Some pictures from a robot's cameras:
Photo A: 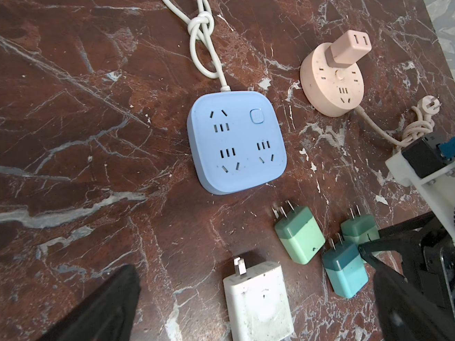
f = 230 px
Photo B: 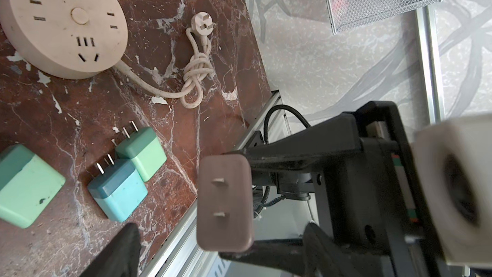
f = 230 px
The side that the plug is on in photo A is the right.
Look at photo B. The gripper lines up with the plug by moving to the left.
